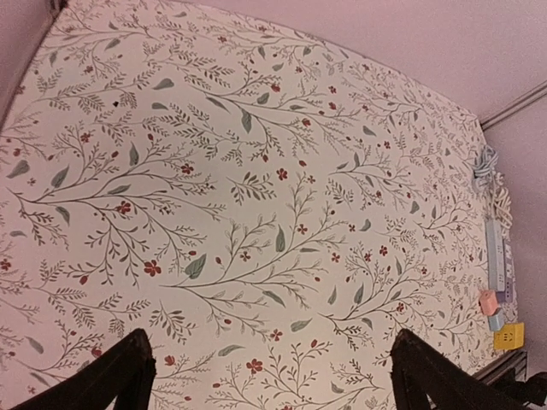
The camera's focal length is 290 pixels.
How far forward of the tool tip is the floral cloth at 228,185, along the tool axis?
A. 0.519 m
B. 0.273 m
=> B
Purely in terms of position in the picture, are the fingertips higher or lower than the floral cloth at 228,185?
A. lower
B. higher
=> A
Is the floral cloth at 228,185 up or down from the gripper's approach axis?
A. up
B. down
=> B
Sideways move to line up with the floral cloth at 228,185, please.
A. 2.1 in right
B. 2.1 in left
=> B
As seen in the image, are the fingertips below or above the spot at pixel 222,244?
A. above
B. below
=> B
